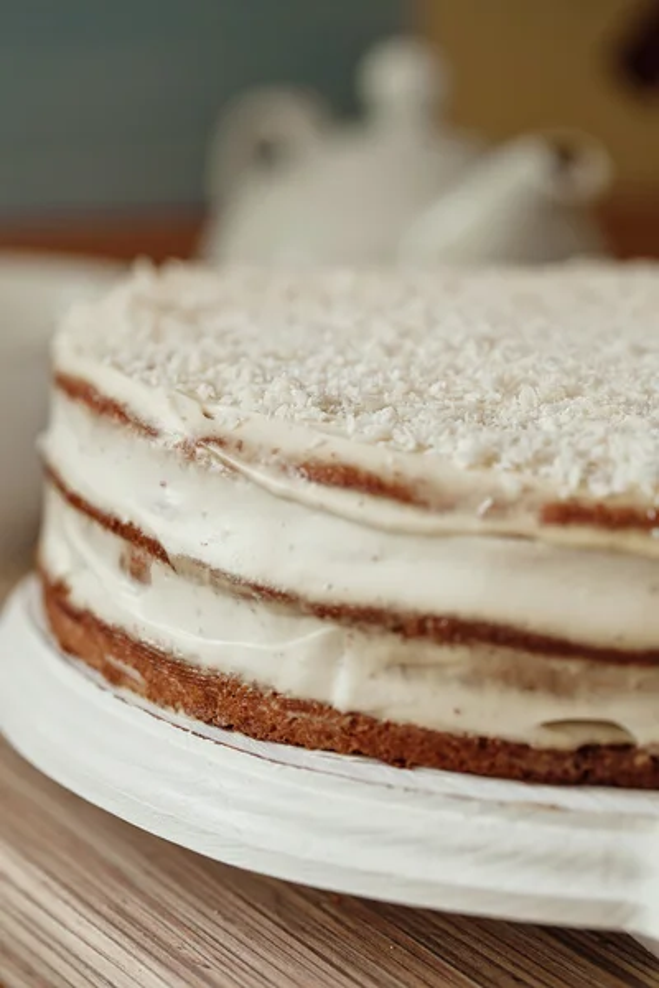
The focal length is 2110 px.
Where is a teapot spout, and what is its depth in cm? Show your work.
Pixel: (516, 206)
Edge pixels: (399, 254), (608, 168)
Size in the image = √((608 - 399)² + (254 - 168)²) = 226 px
Physical size ≈ 10.3 cm
Distance from the camera = focal length × physical size / size in the image = 2110 × 10.3 / 226 = 96.2 cm
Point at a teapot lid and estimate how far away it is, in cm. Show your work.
Pixel: (402, 79)
Edge pixels: (358, 78), (448, 81)
Size in the image = √((448 - 358)² + (81 - 78)²) = 90 px
Physical size ≈ 4.7 cm
Distance from the camera = focal length × physical size / size in the image = 2110 × 4.7 / 90 = 110.2 cm
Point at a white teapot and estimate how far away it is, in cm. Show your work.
Pixel: (392, 180)
Edge pixels: (211, 170), (597, 190)
Size in the image = √((597 - 211)² + (190 - 170)²) = 387 px
Physical size ≈ 19.8 cm
Distance from the camera = focal length × physical size / size in the image = 2110 × 19.8 / 387 = 108.0 cm
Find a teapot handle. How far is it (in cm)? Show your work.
Pixel: (262, 134)
Edge pixels: (206, 175), (318, 96)
Size in the image = √((318 - 206)² + (175 - 96)²) = 137 px
Physical size ≈ 7.5 cm
Distance from the camera = focal length × physical size / size in the image = 2110 × 7.5 / 137 = 115.5 cm
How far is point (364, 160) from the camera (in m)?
1.089
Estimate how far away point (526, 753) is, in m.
0.643
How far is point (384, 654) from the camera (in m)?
0.646
